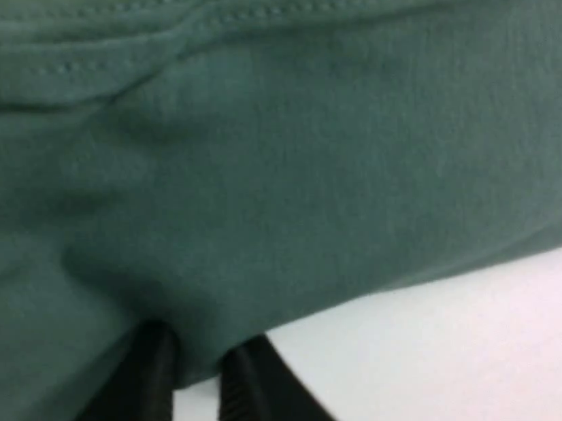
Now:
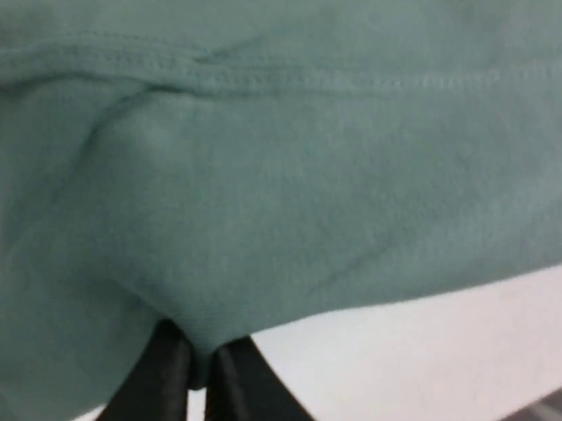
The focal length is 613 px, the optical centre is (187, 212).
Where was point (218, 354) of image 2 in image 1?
on the gripper
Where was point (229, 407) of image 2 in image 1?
on the gripper
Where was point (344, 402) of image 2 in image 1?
out of view
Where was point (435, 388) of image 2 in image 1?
out of view
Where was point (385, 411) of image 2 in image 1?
out of view
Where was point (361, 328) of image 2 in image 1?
out of view
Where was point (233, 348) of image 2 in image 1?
on the gripper
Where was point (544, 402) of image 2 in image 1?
out of view
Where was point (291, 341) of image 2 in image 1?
out of view
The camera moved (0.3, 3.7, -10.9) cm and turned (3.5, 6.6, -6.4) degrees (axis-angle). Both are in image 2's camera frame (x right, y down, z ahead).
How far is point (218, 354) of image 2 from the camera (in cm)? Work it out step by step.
In image 1: it moves with the camera, so can't triangulate
Depth ≈ 10.1 cm
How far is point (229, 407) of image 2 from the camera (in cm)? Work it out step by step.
In image 1: it moves with the camera, so can't triangulate
Depth ≈ 8.5 cm
